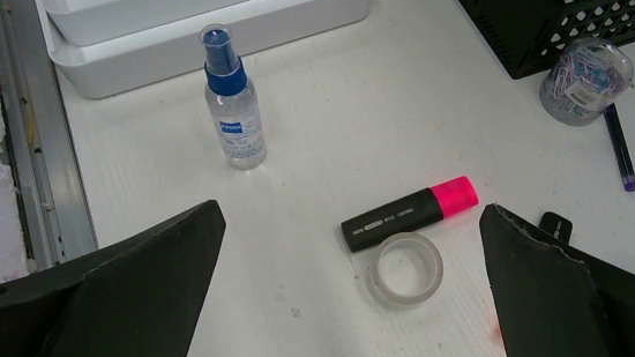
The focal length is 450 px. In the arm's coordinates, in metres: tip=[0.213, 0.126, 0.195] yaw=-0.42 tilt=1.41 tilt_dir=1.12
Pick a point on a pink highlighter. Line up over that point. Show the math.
Pink highlighter: at (411, 214)
Going straight down, the gripper lands at: (323, 320)
Gap right in the image ≈ 0.060 m
Gap up in the image ≈ 0.074 m
Image right, in the arm's axes = (cos(yaw), sin(yaw)) = (cos(-0.42), sin(-0.42)) = (0.913, -0.408)
Image up, in the arm's axes = (-sin(yaw), cos(yaw)) = (0.408, 0.913)
Move = gap right · image right + gap up · image up = 0.060 · (0.913, -0.408) + 0.074 · (0.408, 0.913) = (0.085, 0.043) m
Goal = tip + move = (0.213, 0.126) + (0.085, 0.043) = (0.298, 0.169) m
Length of the move = √(0.085² + 0.043²) = 0.095 m
Lined up before moving (within 0.02 m)? 0.095 ≥ 0.02, so no
